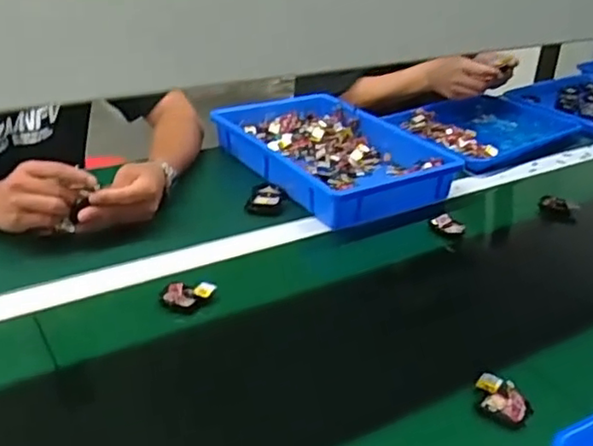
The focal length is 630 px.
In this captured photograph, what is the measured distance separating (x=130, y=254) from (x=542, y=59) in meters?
1.879

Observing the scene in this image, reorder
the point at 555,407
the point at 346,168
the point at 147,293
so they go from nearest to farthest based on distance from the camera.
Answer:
the point at 555,407
the point at 147,293
the point at 346,168

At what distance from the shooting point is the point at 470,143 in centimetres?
109.0

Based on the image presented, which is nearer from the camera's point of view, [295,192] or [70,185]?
[70,185]

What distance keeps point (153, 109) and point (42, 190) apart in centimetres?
38.1

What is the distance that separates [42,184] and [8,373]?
237 mm

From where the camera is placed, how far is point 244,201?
35.45 inches

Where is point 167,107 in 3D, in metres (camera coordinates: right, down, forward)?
(-0.213, -0.191, 1.046)

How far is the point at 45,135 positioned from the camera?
1030 millimetres

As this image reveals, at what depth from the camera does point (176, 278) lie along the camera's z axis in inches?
28.49

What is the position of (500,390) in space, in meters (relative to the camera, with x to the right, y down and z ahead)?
(0.192, 0.158, 0.599)

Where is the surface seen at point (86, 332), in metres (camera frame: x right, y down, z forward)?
(-0.217, 0.113, 0.655)

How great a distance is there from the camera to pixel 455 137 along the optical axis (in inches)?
44.23

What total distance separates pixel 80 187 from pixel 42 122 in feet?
1.091

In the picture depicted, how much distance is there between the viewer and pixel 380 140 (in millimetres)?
1074

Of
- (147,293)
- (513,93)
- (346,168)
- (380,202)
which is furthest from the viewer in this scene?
(513,93)

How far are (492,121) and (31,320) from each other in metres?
0.947

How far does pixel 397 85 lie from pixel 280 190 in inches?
16.78

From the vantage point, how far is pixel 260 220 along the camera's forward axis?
0.878 m

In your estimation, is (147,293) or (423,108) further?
(423,108)

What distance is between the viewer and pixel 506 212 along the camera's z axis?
108.03 inches

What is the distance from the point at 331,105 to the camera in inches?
44.69

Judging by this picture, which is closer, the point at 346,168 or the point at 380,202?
the point at 380,202
